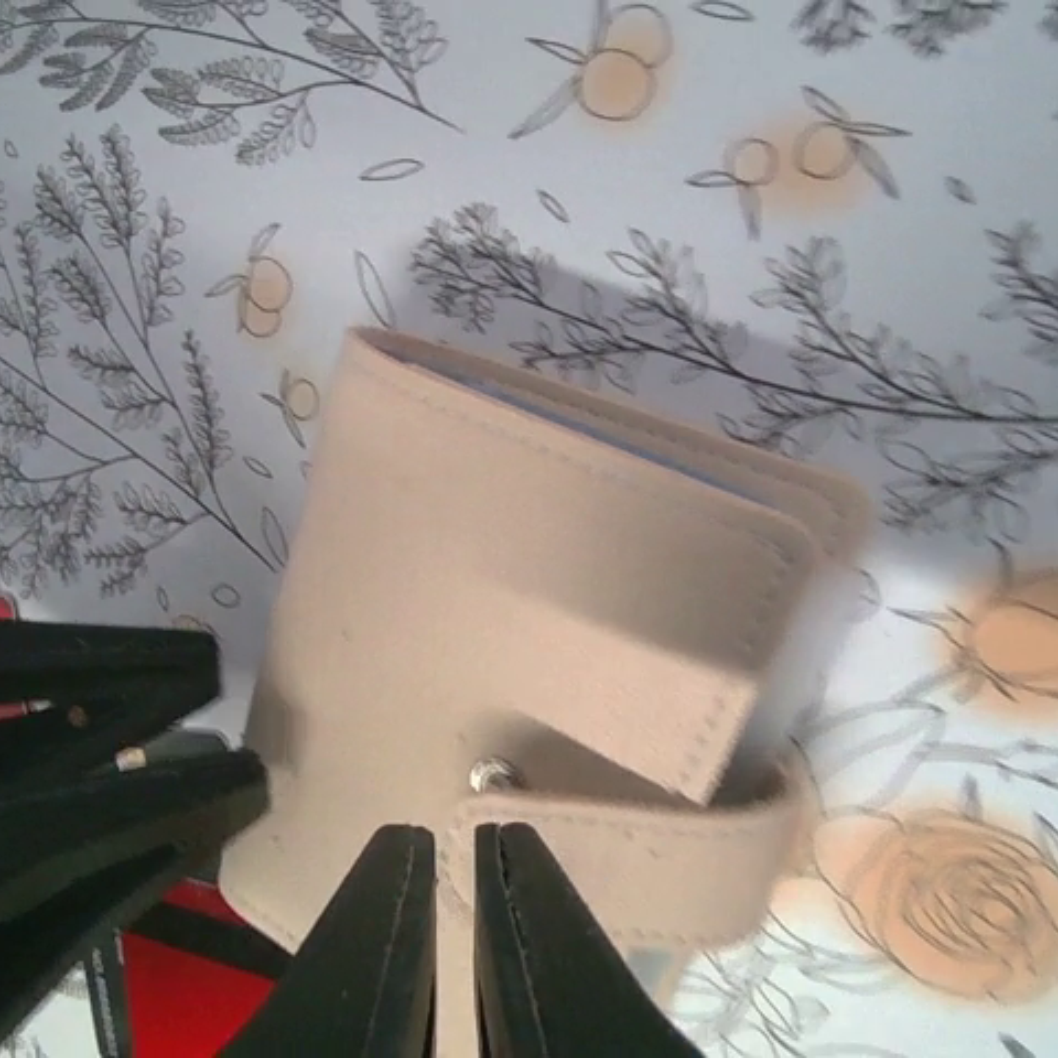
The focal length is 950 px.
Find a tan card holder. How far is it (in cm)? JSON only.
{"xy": [565, 578], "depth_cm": 12.3}
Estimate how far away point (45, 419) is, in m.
0.194
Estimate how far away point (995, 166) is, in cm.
11.1
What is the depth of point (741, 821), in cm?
12.1
